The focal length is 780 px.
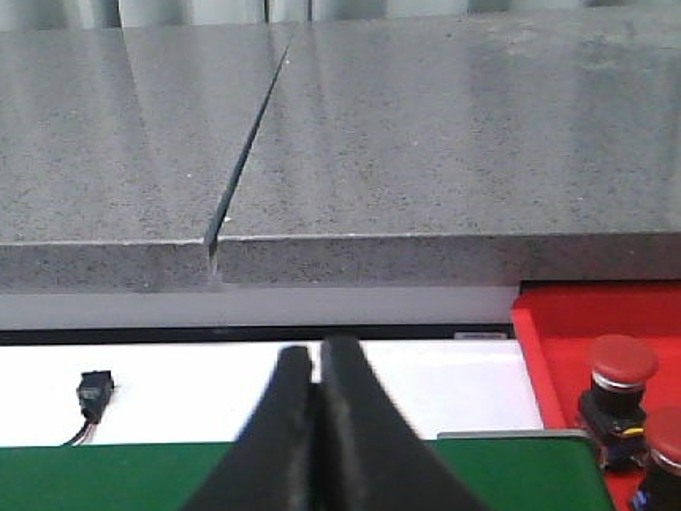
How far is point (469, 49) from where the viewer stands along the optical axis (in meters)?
0.893

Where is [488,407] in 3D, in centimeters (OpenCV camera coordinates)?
(9.7, 10.0, 53.1)

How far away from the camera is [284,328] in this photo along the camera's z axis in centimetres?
60.5

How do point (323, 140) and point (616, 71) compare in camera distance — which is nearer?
point (323, 140)

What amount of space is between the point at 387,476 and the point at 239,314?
1.727 feet

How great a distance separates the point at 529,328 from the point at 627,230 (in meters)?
0.093

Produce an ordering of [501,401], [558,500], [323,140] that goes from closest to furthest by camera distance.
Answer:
1. [558,500]
2. [501,401]
3. [323,140]

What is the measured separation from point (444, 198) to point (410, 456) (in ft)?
1.664

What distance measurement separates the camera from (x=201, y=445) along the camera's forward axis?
41.3 centimetres

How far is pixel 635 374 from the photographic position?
437 mm

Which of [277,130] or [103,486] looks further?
[277,130]

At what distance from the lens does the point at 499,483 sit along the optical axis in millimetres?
385

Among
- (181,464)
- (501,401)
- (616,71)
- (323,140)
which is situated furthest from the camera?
(616,71)

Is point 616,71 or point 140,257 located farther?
point 616,71

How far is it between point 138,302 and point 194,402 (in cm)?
9.6

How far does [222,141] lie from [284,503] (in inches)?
25.27

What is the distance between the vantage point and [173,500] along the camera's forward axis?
0.384 meters

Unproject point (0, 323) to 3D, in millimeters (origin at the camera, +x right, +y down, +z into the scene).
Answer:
(-266, 53, 611)

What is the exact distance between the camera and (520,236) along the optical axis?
1.753 ft

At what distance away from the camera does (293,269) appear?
1.822 ft

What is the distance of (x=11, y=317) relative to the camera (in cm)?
60.6

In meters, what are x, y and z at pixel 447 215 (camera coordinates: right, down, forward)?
(0.076, -0.028, 0.560)

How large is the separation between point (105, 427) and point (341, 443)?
47.8cm
